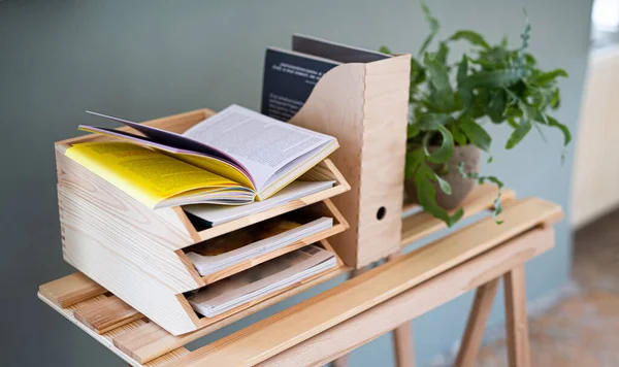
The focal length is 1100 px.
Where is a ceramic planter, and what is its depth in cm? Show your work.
Position in the image: (451, 177)
Edge pixels: (408, 203), (480, 155)
Size in pixels = √((480 − 408)² + (203 − 155)²) = 87 px
Actual size ≈ 14.0 cm
Depth = focal length × actual size ÷ size in pixels = 1100 × 14.0 ÷ 87 = 177.0 cm
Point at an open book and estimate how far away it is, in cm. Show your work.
Position in the image: (204, 159)
Edge pixels: (70, 157), (336, 146)
Size in pixels = √((336 − 70)² + (157 − 146)²) = 266 px
Actual size ≈ 34.9 cm
Depth = focal length × actual size ÷ size in pixels = 1100 × 34.9 ÷ 266 = 144.3 cm
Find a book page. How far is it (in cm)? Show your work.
Position in the image: (144, 171)
Edge pixels: (66, 153), (237, 186)
Size in pixels = √((237 − 66)² + (186 − 153)²) = 174 px
Actual size ≈ 22.3 cm
Depth = focal length × actual size ÷ size in pixels = 1100 × 22.3 ÷ 174 = 141.0 cm
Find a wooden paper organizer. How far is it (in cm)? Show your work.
Position in the image: (165, 235)
Edge pixels: (62, 231), (332, 249)
Size in pixels = √((332 − 62)² + (249 − 231)²) = 271 px
Actual size ≈ 35.1 cm
Depth = focal length × actual size ÷ size in pixels = 1100 × 35.1 ÷ 271 = 142.5 cm
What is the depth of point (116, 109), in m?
1.738
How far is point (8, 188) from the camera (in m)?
1.645
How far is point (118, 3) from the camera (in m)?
1.693
